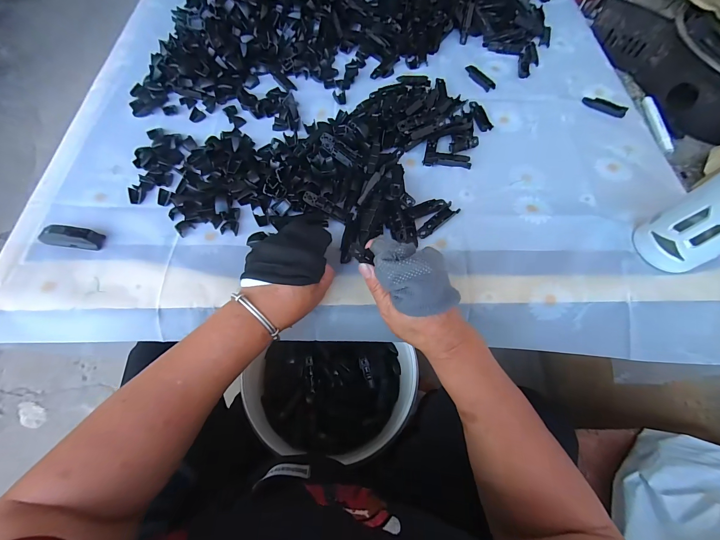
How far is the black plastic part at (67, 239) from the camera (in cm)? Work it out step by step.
Opposite edges: (40, 233), (105, 241)
True size ≈ 8.3 cm
Apparent size = √((105 − 40)² + (241 − 233)²) = 65 px
Focal length ≈ 310 px
Depth = focal length × true size / apparent size = 310 × 8.3 / 65 = 39.6 cm
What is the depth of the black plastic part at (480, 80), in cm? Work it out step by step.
Opposite edges: (466, 66), (493, 89)
True size ≈ 6.1 cm
Apparent size = √((493 − 466)² + (89 − 66)²) = 35 px
Depth = focal length × true size / apparent size = 310 × 6.1 / 35 = 54.0 cm
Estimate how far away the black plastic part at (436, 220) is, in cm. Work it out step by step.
Opposite edges: (421, 238), (459, 209)
True size ≈ 6.2 cm
Apparent size = √((459 − 421)² + (238 − 209)²) = 48 px
Depth = focal length × true size / apparent size = 310 × 6.2 / 48 = 40.0 cm
